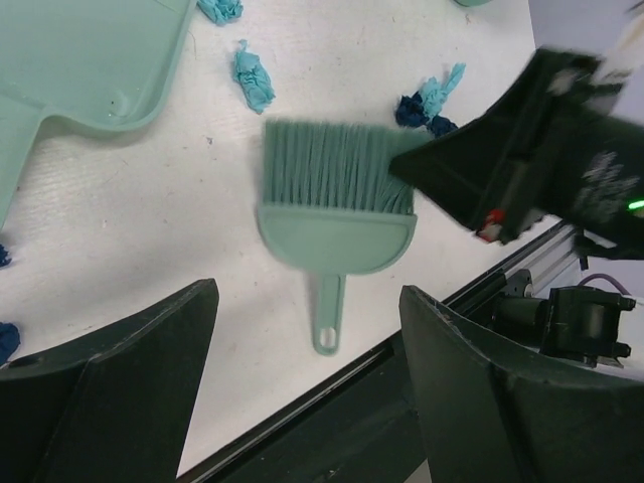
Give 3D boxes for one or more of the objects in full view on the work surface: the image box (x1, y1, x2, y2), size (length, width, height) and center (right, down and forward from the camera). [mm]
- light blue crumpled paper: [233, 40, 275, 114]; [49, 23, 18]; [-53, -127, 303] mm

